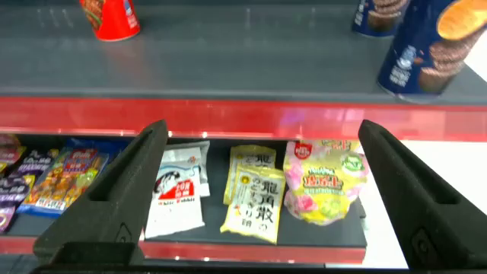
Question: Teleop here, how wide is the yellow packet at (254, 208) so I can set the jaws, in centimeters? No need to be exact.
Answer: 11

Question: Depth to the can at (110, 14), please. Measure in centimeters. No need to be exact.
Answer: 34

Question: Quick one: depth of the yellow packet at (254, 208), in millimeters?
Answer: 603

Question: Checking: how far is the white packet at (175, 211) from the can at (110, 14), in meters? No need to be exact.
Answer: 0.43

